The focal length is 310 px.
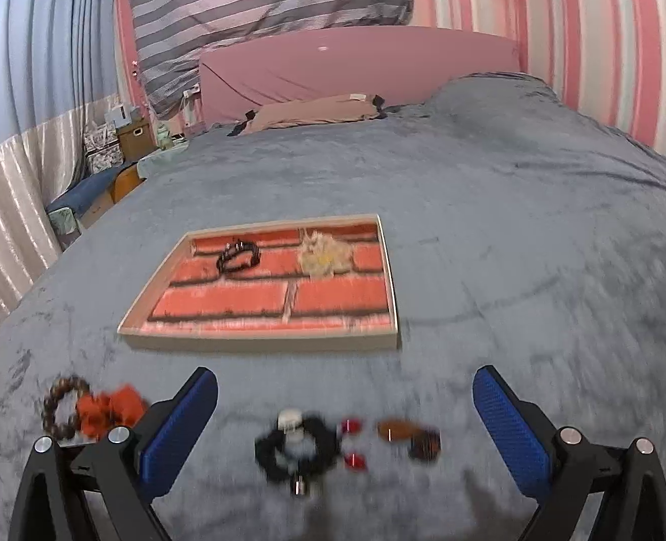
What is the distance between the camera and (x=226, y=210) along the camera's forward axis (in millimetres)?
644

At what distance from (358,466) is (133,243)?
2.052ft

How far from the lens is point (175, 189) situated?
83.4 centimetres

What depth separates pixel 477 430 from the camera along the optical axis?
0.720 feet

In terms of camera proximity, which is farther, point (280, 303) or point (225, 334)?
point (280, 303)

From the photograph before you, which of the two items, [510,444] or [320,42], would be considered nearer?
[510,444]

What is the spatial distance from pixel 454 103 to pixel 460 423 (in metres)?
1.456

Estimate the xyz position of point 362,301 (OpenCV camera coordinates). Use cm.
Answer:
(3.5, 3.6, 36.9)

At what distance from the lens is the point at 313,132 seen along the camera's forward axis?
3.971 ft

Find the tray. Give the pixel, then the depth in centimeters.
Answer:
(261, 339), 29.5 centimeters

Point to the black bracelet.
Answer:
(297, 448)

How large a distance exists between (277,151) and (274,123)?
549 millimetres

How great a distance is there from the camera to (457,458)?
0.666 ft

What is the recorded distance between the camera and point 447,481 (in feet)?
0.621

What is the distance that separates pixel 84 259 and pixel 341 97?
1522mm

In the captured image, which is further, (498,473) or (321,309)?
(321,309)

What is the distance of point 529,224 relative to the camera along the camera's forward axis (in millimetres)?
469

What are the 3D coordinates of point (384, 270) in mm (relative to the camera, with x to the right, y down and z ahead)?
(66, 0, 398)

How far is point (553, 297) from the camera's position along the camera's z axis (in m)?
0.324
